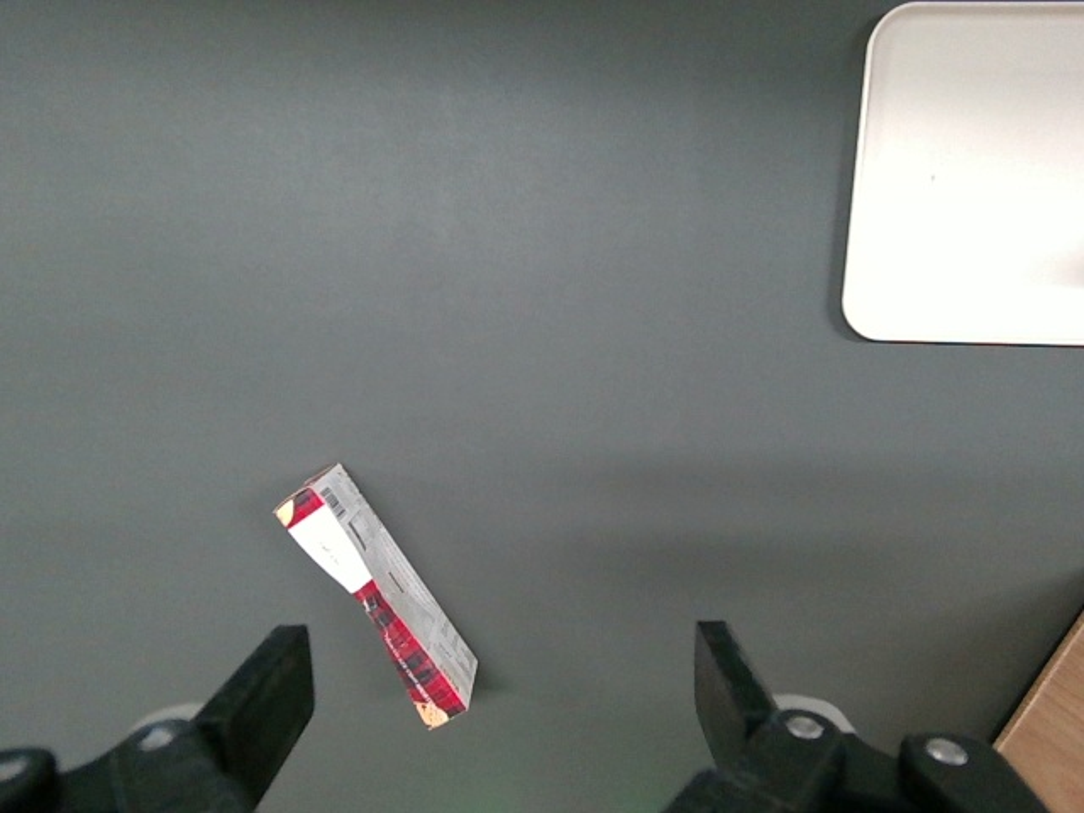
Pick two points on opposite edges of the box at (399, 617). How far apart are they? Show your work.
Real span ≈ 23.4 cm
Opposite edges: (304, 485), (466, 709)
Span in pixels = sqrt((466 - 304)^2 + (709 - 485)^2) = 276 px
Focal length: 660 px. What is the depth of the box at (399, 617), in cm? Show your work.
Depth = focal length * real span / span in pixels = 660 * 23.4 / 276 = 56.0 cm
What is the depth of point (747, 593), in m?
0.622
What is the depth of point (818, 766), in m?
0.094
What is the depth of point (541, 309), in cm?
58.0
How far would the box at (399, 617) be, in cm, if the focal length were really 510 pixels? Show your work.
Depth = focal length * real span / span in pixels = 510 * 23.4 / 276 = 43.2 cm
